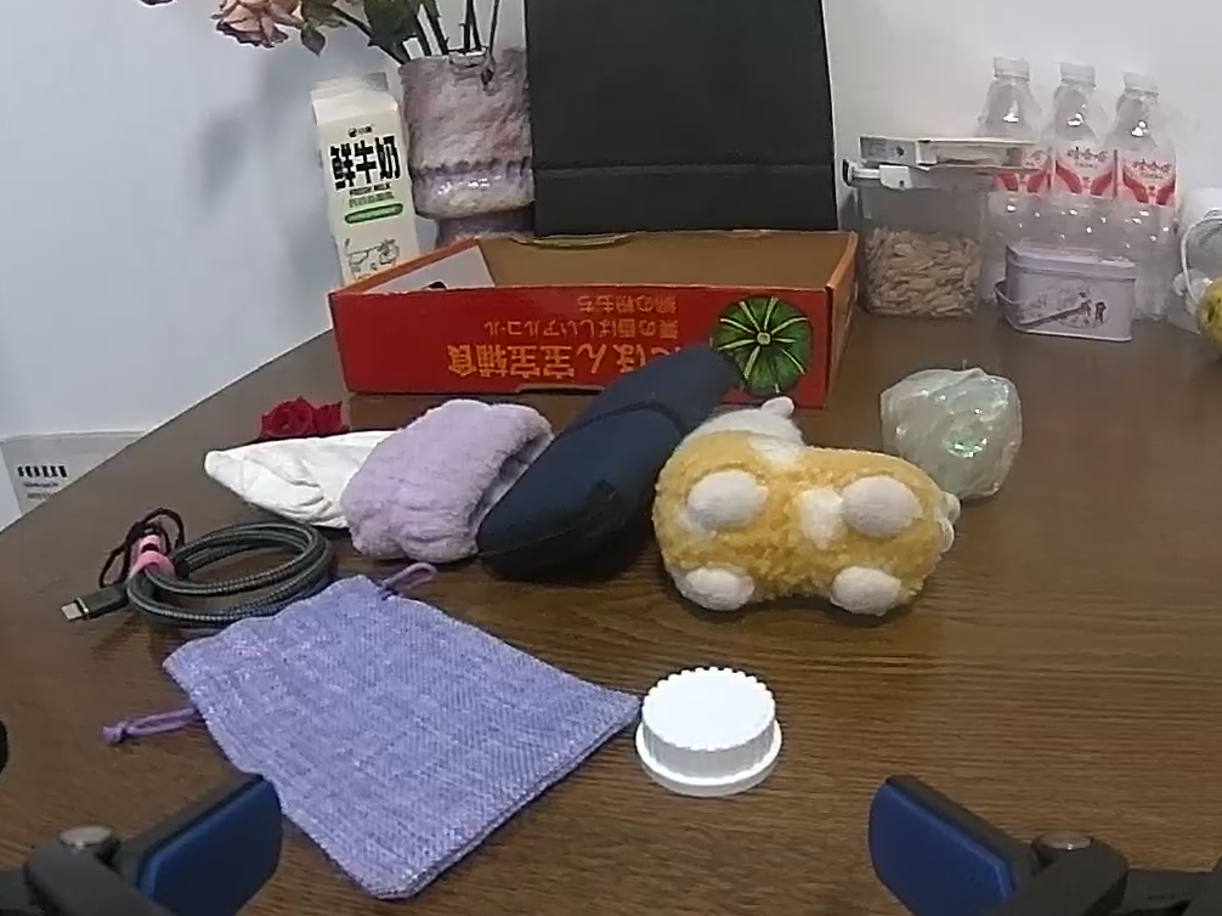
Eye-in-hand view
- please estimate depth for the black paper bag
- ~25.5 inches
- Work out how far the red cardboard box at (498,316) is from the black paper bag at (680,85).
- ~11.5 inches
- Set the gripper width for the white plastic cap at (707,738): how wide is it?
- ~1.5 inches
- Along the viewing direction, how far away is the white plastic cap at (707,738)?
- ~9.3 inches
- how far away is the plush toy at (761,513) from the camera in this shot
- ~11.5 inches
